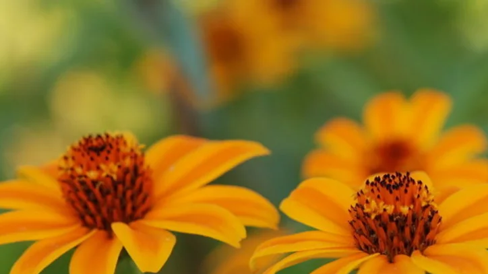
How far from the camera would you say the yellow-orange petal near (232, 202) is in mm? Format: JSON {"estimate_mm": 194}
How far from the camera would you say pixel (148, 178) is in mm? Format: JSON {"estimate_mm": 199}
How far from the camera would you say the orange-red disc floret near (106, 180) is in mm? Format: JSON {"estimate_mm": 195}
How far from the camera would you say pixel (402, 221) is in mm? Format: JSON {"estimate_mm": 174}
